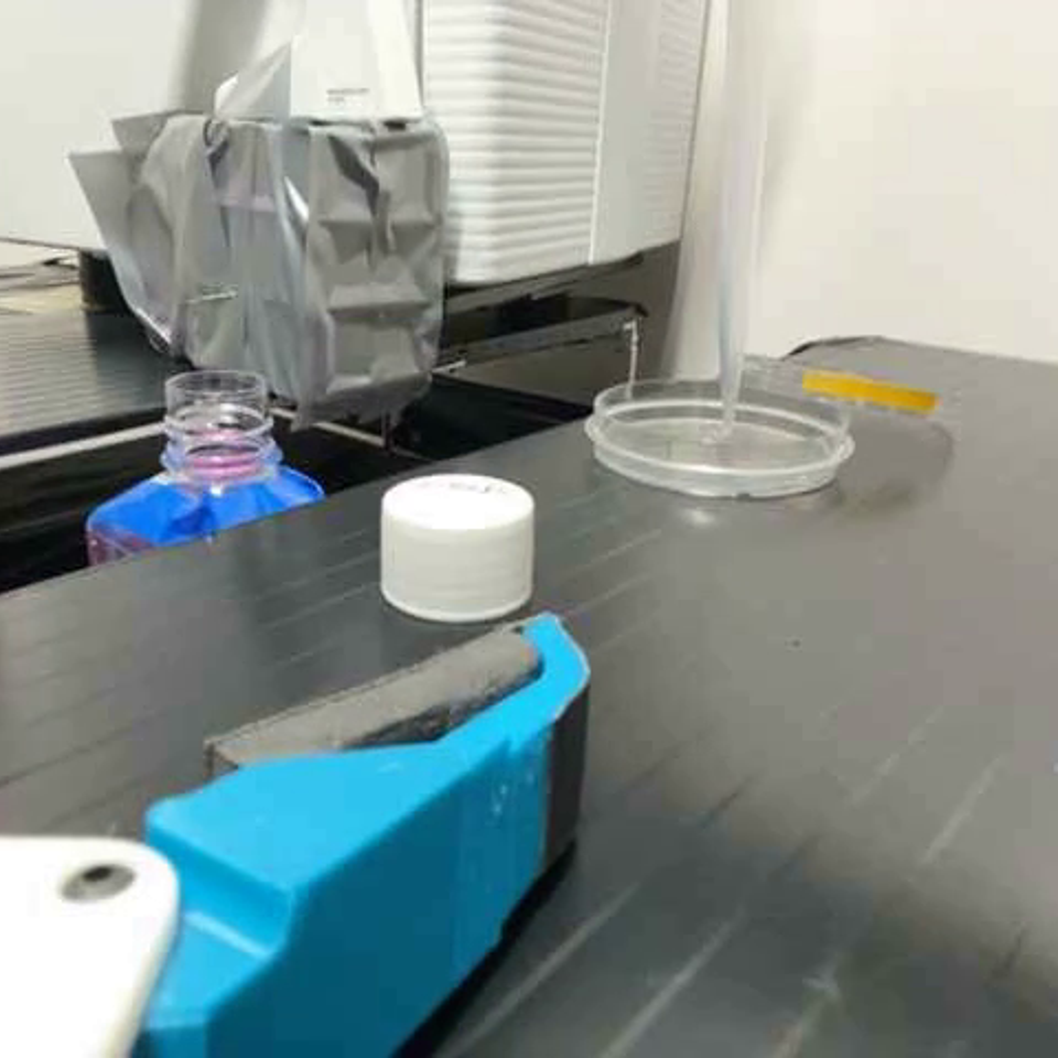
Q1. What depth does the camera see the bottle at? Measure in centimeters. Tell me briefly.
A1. 31.4 cm.

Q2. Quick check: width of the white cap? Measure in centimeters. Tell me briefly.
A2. About 3.7 cm across.

